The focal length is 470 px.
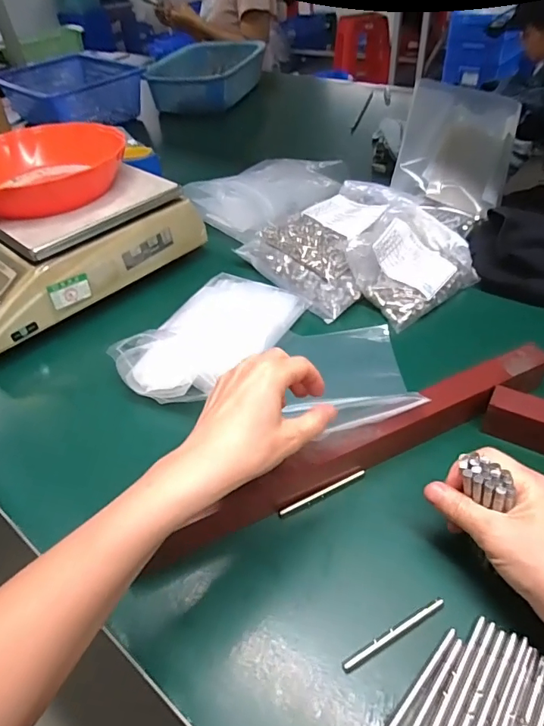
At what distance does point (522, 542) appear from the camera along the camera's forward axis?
0.277 metres

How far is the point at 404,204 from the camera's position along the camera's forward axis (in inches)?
23.13

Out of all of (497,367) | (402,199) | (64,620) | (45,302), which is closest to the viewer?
(64,620)

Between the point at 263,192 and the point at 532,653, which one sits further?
the point at 263,192

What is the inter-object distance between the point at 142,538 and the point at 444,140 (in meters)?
0.629

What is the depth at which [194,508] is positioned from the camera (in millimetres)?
264

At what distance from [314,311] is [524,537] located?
1.123 ft

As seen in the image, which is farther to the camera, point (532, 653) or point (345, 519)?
point (345, 519)

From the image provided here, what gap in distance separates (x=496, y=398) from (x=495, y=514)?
5.21 inches

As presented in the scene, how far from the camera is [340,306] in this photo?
0.552m

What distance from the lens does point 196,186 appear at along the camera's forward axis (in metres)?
0.751

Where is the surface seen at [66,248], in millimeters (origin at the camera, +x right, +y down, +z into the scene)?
(-230, -128, 530)

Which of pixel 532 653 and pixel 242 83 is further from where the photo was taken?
pixel 242 83

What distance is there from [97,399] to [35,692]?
1.310 ft

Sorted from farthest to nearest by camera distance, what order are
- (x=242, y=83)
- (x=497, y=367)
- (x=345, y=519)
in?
(x=242, y=83)
(x=497, y=367)
(x=345, y=519)

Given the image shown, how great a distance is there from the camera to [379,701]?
280 millimetres

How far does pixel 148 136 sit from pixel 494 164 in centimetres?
91.5

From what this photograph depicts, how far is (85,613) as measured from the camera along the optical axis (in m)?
0.237

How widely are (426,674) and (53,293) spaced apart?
0.498m

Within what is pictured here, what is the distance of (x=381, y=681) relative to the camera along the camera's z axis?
0.288 metres

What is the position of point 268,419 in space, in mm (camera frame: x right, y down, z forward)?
(-2, 35, 293)

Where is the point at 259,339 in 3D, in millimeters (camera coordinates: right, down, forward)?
(-13, -25, 492)

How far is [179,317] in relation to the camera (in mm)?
506
